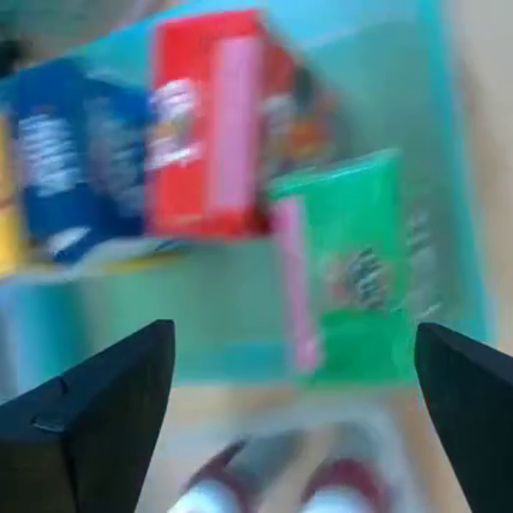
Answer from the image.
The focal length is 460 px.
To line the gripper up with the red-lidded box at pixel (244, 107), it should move 12 mm left and 51 mm up.
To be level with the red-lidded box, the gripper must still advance 59 mm.
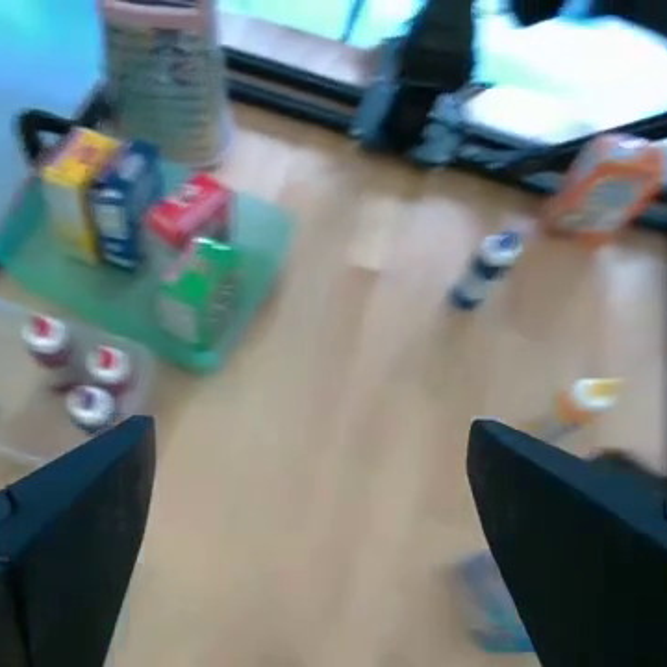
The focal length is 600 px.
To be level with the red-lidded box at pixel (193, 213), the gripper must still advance 439 mm.
